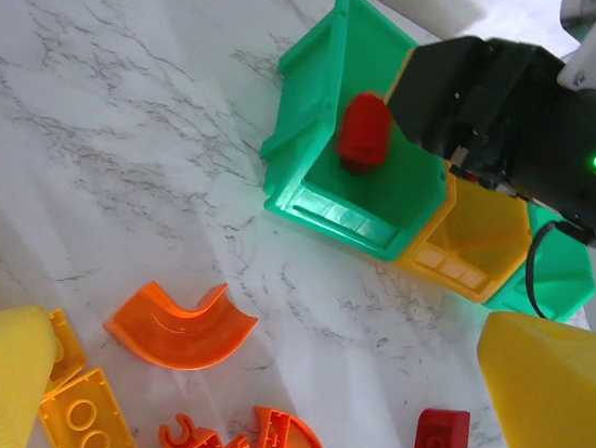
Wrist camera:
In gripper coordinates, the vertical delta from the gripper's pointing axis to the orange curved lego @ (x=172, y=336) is 10.8 centimetres down.
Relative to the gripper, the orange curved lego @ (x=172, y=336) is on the left.
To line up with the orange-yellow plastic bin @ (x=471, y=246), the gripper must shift right.
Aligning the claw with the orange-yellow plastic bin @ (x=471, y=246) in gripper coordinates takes 19.5 centimetres right and 16.6 centimetres down.
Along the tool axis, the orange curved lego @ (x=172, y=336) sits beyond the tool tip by 9.6 centimetres.
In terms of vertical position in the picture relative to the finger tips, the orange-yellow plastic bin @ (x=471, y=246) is further up.
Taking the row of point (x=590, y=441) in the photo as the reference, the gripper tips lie above it.
